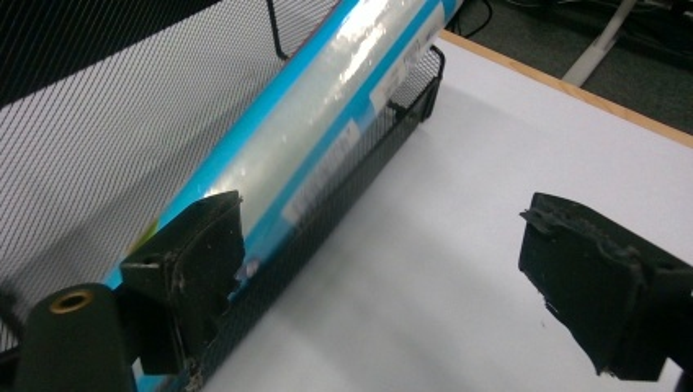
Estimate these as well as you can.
> Judging from the image, how far is the surface at <105, 175> from the surface at <651, 360> in cm? No need to be exact.
34
> am i right that the surface at <574, 154> is further from camera than the surface at <394, 72>
Yes or no?
Yes.
> Which is the closer of the two, the surface at <651, 360> or the surface at <687, 237>?
surface at <651, 360>
> From the camera's point of view, which is nearer: the surface at <105, 175> or the surface at <362, 167>?
surface at <362, 167>
> Is the camera more than 11 cm away from the surface at <582, 301>? Yes or no?
No.
> Length of the straight line joining the surface at <687, 237> and the surface at <574, 154> in cm? No need to be exact.
9
> Give an estimate of the distance between the surface at <362, 167> and the surface at <582, 301>. Measure in cm. No need to be exact.
16
